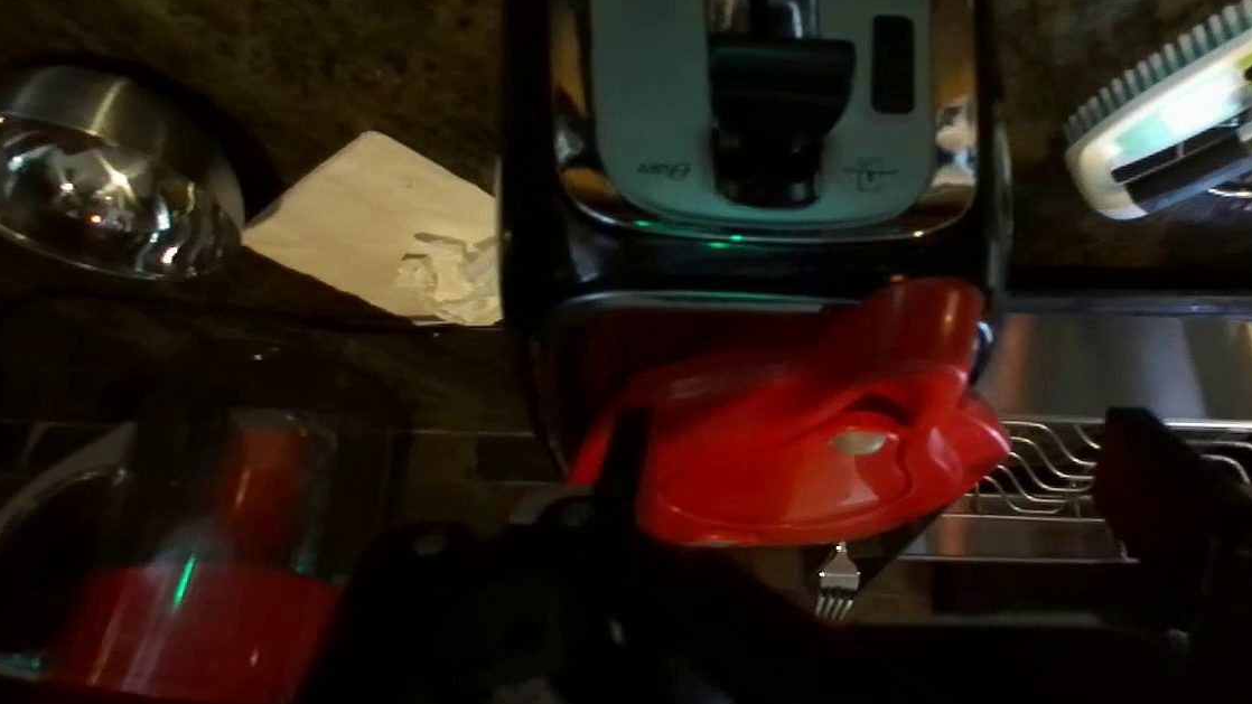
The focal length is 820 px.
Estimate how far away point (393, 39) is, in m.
0.36
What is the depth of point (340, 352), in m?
0.63
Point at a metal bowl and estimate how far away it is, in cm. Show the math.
Position in the image: (115, 184)
Opposite edges: (119, 75), (119, 275)
Size in the image = 275 - 75 = 200 px
True size: about 9.9 cm
Depth = focal length * true size / size in the image = 820 * 9.9 / 200 = 40.6 cm
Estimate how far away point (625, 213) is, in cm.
21.2
